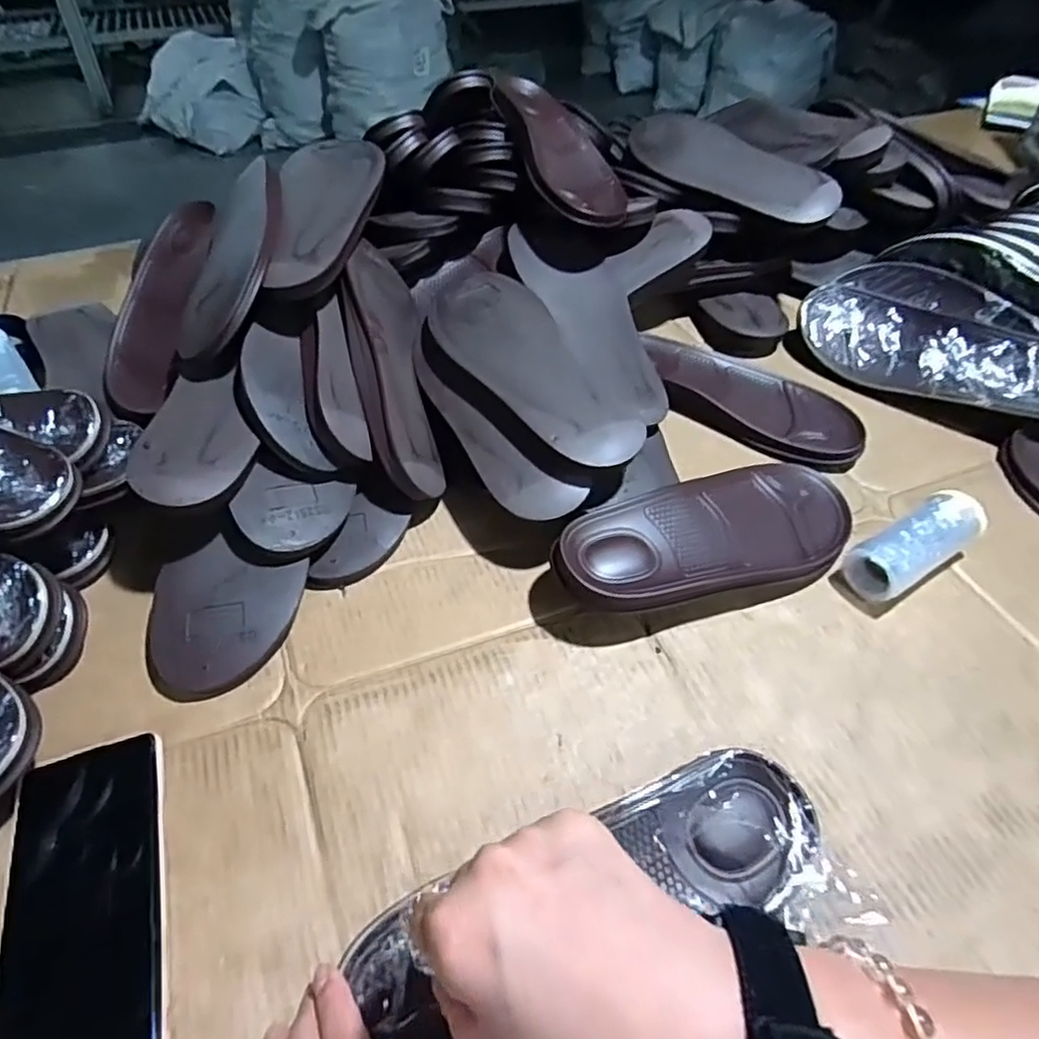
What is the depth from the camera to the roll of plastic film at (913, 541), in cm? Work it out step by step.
Edges: (849, 590), (980, 503)
Physical span across the view ~ 11.3 cm
Apparent span = sqrt((980 - 849)**2 + (590 - 503)**2) = 157 px
Focal length ~ 640 px
Distance from the camera = focal length * physical span / apparent span = 640 * 11.3 / 157 = 46.1 cm
